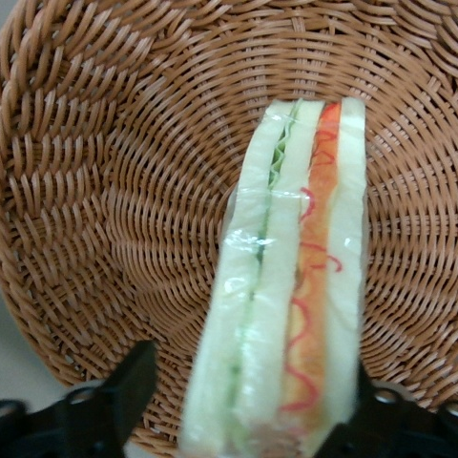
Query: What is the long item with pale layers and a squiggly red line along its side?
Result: A sandwich
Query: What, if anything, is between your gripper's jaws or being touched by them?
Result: The wrapped sandwich
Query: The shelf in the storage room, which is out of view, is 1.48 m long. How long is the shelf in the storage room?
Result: The shelf in the storage room is 1.48 m long.
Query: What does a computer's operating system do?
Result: It manages the computer's hardware and lets other programs run on it.
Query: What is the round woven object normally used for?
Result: Holding or carrying things
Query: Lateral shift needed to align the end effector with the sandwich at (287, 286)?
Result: Around 1.6 centimetres to the right.
